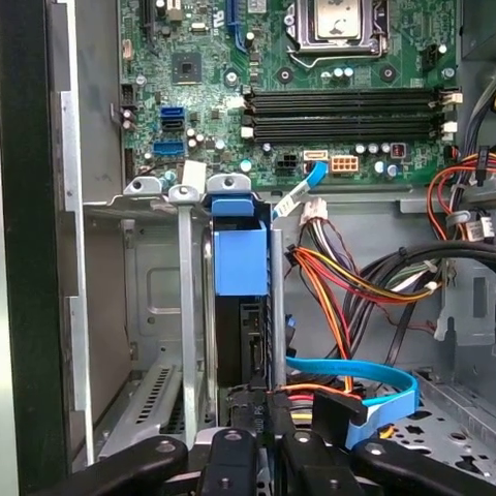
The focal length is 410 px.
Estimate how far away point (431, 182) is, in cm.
28.8
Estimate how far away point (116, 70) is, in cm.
29.8
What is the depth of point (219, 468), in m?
0.09
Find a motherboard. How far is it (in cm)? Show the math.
Location: (259, 88)
Edges: (121, 95), (460, 95)
Apparent span = 460 - 121 = 339 px
Actual span ≈ 24.3 cm
Distance = focal length · actual span / apparent span = 410 · 24.3 / 339 = 29.4 cm
